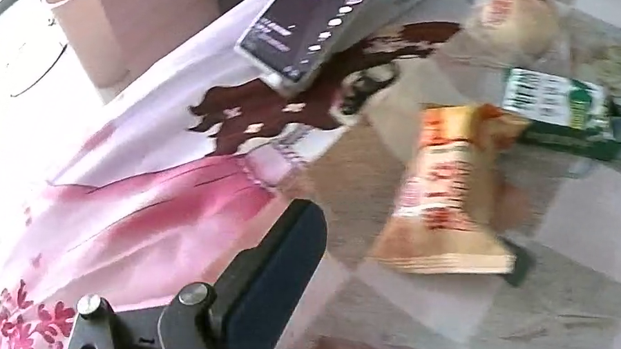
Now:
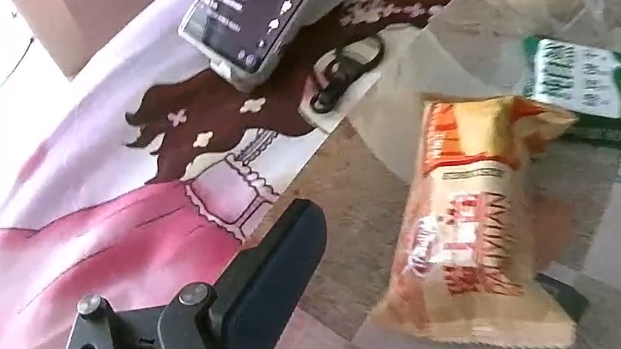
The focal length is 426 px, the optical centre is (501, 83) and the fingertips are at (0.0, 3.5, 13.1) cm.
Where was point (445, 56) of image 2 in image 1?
[443, 79]
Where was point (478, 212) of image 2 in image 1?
[451, 174]
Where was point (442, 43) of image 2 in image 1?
[441, 70]
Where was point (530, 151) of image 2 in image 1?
[497, 145]
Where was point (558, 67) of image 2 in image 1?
[524, 88]
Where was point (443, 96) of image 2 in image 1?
[438, 105]
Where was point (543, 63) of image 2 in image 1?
[513, 85]
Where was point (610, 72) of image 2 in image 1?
[565, 93]
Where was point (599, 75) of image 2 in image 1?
[556, 95]
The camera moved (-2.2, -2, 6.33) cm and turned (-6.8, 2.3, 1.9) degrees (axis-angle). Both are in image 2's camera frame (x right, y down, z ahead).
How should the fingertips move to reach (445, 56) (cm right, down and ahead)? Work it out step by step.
In image 1: (443, 79)
Lens distortion: small
Without the rotation = (443, 79) rotated by (6.8, -2.3, -1.9) degrees = (424, 30)
Shift in y = 30 - 56 = -26 px
Pixels from centre = 30 - 83 = -53 px
Depth = (focal length * move down - pixels from centre * move ahead) / shift = (426 * (-2) - (-53) * 6.33) / (-26) = (-852 - (-335.49)) / (-26) = -516.51 / (-26) = 19.9 cm
Right of the camera = (x - centre x) * depth / focal length = (445 - 501) * 19.9 / 426 = -2.6 cm
Down from the camera = (y - centre y) * depth / focal length = (56 - 83) * 19.9 / 426 = -1.3 cm
Offset = (right, down, depth) - fingertips = (-2.6, -1.3, 19.9) - (0.0, 3.5, 13.1) = (-2.6, -4.8, 6.8) cm
Would the fingertips close on that exact spot? no
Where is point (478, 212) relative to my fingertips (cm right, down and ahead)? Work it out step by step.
In image 1: (451, 174)
Lens distortion: small
Without the rotation = (451, 174) rotated by (6.8, -2.3, -1.9) degrees = (437, 124)
Shift in y = 124 - 212 = -88 px
Pixels from centre = 124 - 83 = 41 px
Depth = (focal length * move down - pixels from centre * move ahead) / shift = (426 * (-2) - 41 * 6.33) / (-88) = (-852 - 259.53) / (-88) = -1111.53 / (-88) = 12.6 cm
Right of the camera ~ -0.7 cm
Down from the camera ~ 4.0 cm
Offset = (right, down, depth) - fingertips = (-0.7, 4.0, 12.6) - (0.0, 3.5, 13.1) = (-0.7, 0.5, -0.5) cm
Would the fingertips close on that exact spot? yes
